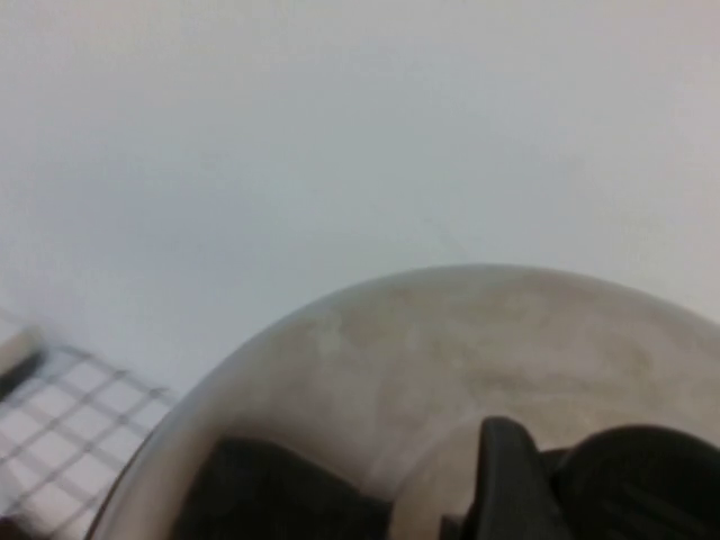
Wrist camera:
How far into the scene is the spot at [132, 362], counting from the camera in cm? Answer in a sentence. It's 70.9cm away.
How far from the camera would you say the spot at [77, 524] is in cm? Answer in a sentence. The camera is 57.1cm from the spot at [77, 524].
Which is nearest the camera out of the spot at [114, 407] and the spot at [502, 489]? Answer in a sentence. The closer one is the spot at [502, 489].
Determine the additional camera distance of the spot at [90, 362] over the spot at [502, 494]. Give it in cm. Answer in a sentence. My estimate is 63.3cm.
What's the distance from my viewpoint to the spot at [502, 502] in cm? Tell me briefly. Maybe 8.8cm.
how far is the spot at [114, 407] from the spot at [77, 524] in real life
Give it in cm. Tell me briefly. Around 12.9cm, point to point.
